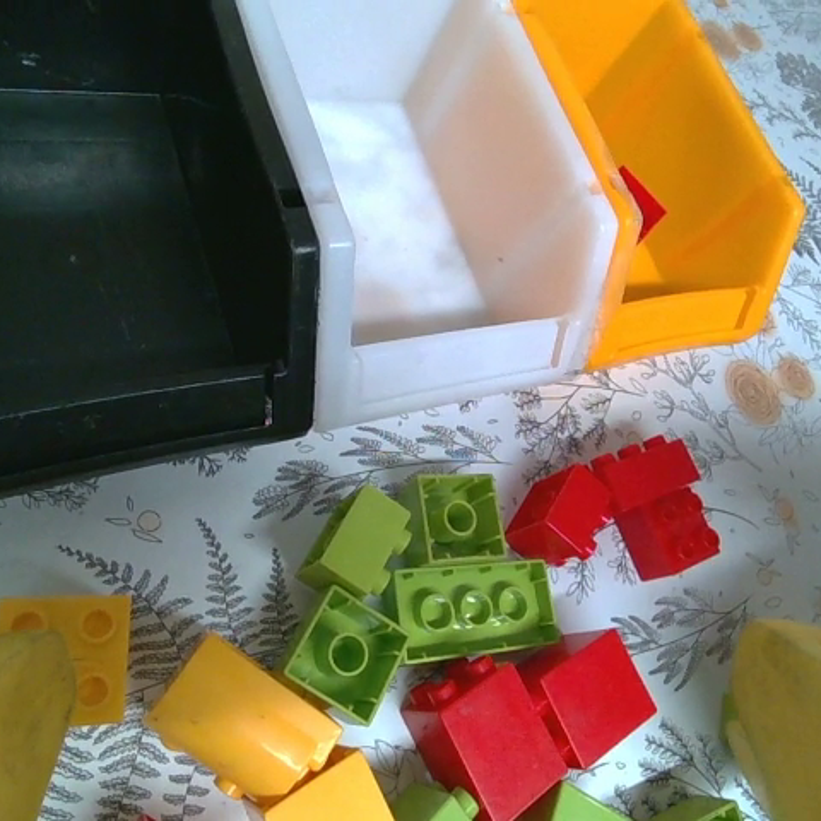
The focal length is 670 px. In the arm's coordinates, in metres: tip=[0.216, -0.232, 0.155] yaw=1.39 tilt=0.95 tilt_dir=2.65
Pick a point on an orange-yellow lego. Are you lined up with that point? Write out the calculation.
Orange-yellow lego: pixel (93, 623)
Spot straight below the gripper: (247, 688)
Error right in the picture ≈ -0.042 m
Error up in the picture ≈ 0.015 m
Picture right, in the arm's axes = (cos(yaw), sin(yaw)) = (cos(1.39), sin(1.39)) = (0.180, 0.984)
Picture up, in the arm's axes = (-sin(yaw), cos(yaw)) = (-0.984, 0.180)
Move = error right × picture right + error up × picture up = -0.042 × (0.180, 0.984) + 0.015 × (-0.984, 0.180) = (-0.022, -0.039) m
New position = tip + move = (0.216, -0.232) + (-0.022, -0.039) = (0.194, -0.271) m
Distance to move = √((-0.022)² + (-0.039)²) = 0.045 m
Lined up (within 0.02 m)? 0.045 ≥ 0.02, so no
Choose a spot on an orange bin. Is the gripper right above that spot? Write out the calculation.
Orange bin: pixel (722, 206)
Spot straight below the gripper: (247, 688)
Error right in the picture ≈ 0.212 m
Error up in the picture ≈ 0.221 m
Picture right, in the arm's axes = (cos(yaw), sin(yaw)) = (cos(1.39), sin(1.39)) = (0.180, 0.984)
Picture up, in the arm's axes = (-sin(yaw), cos(yaw)) = (-0.984, 0.180)
Move = error right × picture right + error up × picture up = 0.212 × (0.180, 0.984) + 0.221 × (-0.984, 0.180) = (-0.179, 0.248) m
New position = tip + move = (0.216, -0.232) + (-0.179, 0.248) = (0.037, 0.016) m
Distance to move = √((-0.179)² + 0.248²) = 0.306 m
Lined up (within 0.02 m)? 0.306 ≥ 0.02, so no
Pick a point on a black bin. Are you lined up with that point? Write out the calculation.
Black bin: pixel (77, 243)
Spot straight below the gripper: (247, 688)
Error right in the picture ≈ -0.070 m
Error up in the picture ≈ 0.153 m
Picture right, in the arm's axes = (cos(yaw), sin(yaw)) = (cos(1.39), sin(1.39)) = (0.180, 0.984)
Picture up, in the arm's axes = (-sin(yaw), cos(yaw)) = (-0.984, 0.180)
Move = error right × picture right + error up × picture up = -0.070 × (0.180, 0.984) + 0.153 × (-0.984, 0.180) = (-0.163, -0.041) m
New position = tip + move = (0.216, -0.232) + (-0.163, -0.041) = (0.053, -0.273) m
Distance to move = √((-0.163)² + (-0.041)²) = 0.168 m
Lined up (within 0.02 m)? 0.168 ≥ 0.02, so no
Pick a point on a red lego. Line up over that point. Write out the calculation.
Red lego: pixel (479, 734)
Spot straight below the gripper: (247, 688)
Error right in the picture ≈ 0.074 m
Error up in the picture ≈ -0.013 m
Picture right, in the arm's axes = (cos(yaw), sin(yaw)) = (cos(1.39), sin(1.39)) = (0.180, 0.984)
Picture up, in the arm's axes = (-sin(yaw), cos(yaw)) = (-0.984, 0.180)
Move = error right × picture right + error up × picture up = 0.074 × (0.180, 0.984) + (-0.013) × (-0.984, 0.180) = (0.026, 0.070) m
New position = tip + move = (0.216, -0.232) + (0.026, 0.070) = (0.242, -0.162) m
Distance to move = √(0.026² + 0.070²) = 0.075 m
Lined up already (within 0.02 m)? 0.075 ≥ 0.02, so no
